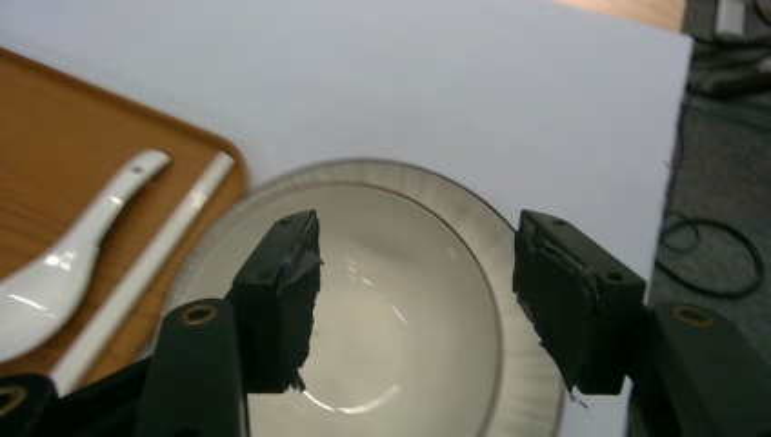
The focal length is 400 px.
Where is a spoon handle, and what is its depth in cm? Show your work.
Position in the image: (84, 235)
Edge pixels: (74, 247), (156, 151)
Apparent span = sqrt((156 - 74)^2 + (247 - 151)^2) = 126 px
Real span: about 7.1 cm
Distance from the camera = focal length * real span / apparent span = 400 * 7.1 / 126 = 22.5 cm
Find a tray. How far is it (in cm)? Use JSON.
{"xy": [75, 130], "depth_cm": 26.1}
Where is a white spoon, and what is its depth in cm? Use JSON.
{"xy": [44, 288], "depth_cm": 20.0}
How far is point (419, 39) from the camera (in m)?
0.300
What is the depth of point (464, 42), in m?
0.298
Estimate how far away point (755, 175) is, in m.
1.007
